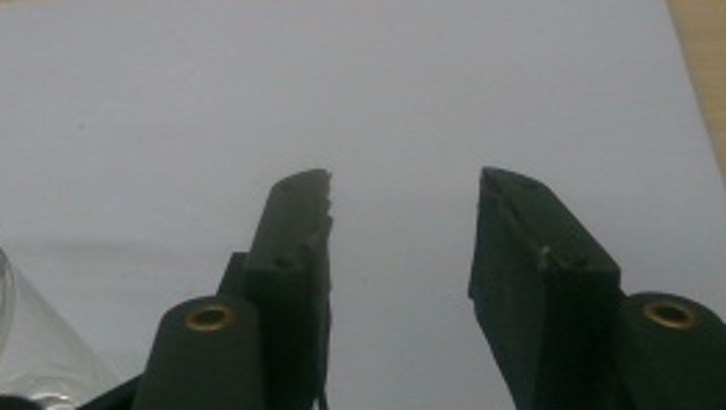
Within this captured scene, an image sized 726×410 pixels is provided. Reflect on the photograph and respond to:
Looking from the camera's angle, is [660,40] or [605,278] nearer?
[605,278]

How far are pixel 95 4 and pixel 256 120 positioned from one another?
0.17 meters

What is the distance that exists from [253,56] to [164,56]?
0.172 ft

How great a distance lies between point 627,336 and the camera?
67 millimetres

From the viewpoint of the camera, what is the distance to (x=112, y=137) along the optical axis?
0.29 meters

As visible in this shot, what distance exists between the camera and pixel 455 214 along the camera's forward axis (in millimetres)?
233

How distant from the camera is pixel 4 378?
0.13 metres

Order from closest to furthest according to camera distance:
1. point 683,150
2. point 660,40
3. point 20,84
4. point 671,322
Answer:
point 671,322, point 683,150, point 660,40, point 20,84

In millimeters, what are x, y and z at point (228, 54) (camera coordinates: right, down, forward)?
(-72, -81, 318)

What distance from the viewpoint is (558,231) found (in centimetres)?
8.0

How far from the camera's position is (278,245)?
0.08 meters

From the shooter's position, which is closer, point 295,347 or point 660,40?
point 295,347

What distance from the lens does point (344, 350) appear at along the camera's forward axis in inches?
8.08

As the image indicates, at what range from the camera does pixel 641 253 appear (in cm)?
21.2

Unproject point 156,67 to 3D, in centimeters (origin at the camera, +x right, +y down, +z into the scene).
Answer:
(-11.2, -7.4, 32.0)

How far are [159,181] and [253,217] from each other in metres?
0.05

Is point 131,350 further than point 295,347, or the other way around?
point 131,350

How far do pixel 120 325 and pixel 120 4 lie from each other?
0.754 feet

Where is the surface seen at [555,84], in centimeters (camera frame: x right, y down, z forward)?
(8.6, -5.4, 26.9)

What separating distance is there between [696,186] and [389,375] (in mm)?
134

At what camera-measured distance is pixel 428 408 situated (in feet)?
0.62

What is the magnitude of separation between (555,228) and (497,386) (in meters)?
0.12

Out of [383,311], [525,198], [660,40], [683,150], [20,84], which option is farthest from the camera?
[20,84]
